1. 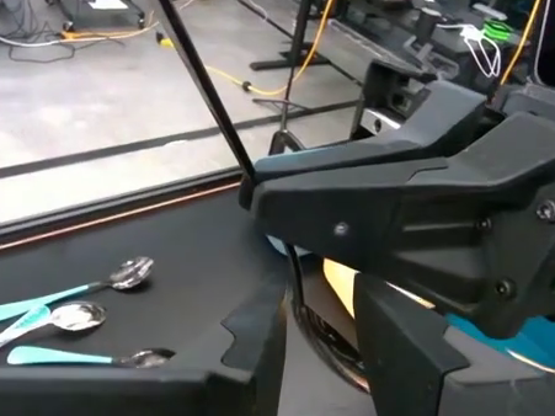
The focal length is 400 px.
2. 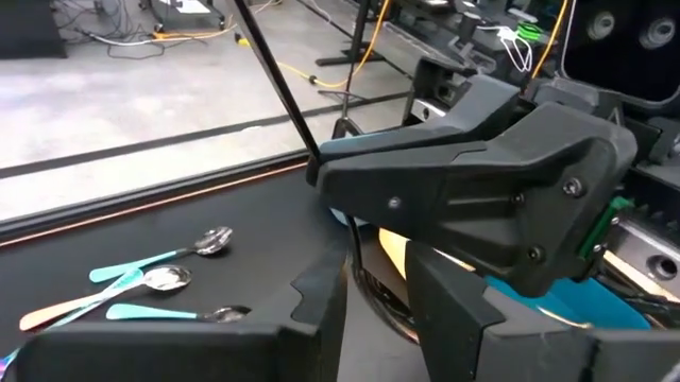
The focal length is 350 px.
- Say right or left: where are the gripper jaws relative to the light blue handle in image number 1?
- right
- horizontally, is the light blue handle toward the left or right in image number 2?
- left
